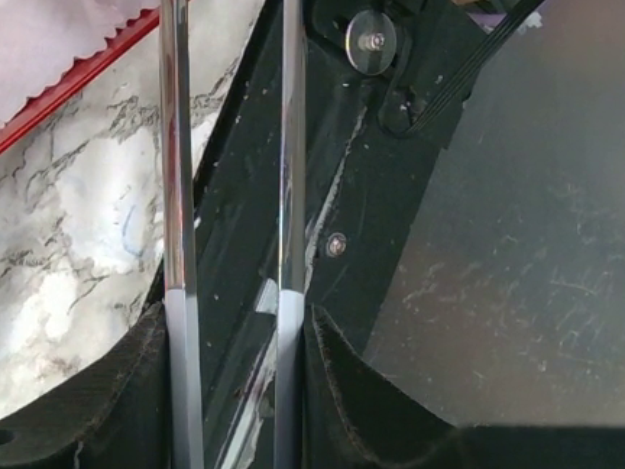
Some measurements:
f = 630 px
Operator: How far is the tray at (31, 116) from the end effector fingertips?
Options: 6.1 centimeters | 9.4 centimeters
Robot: 9.4 centimeters
